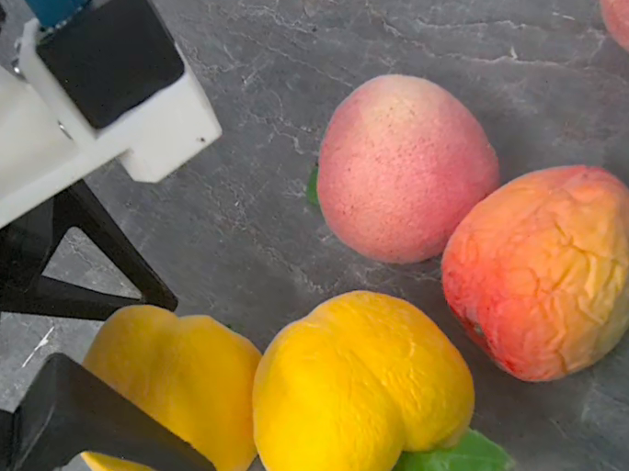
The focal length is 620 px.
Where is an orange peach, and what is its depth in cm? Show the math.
Pixel: (543, 260)
Opposite edges: (496, 191), (613, 346)
Span in pixels = sqrt((613 - 496)^2 + (346 - 191)^2) = 194 px
Real span ≈ 6.4 cm
Distance = focal length * real span / span in pixels = 620 * 6.4 / 194 = 20.5 cm
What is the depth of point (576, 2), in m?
0.314
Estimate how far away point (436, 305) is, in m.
0.276
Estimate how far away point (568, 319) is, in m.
0.199
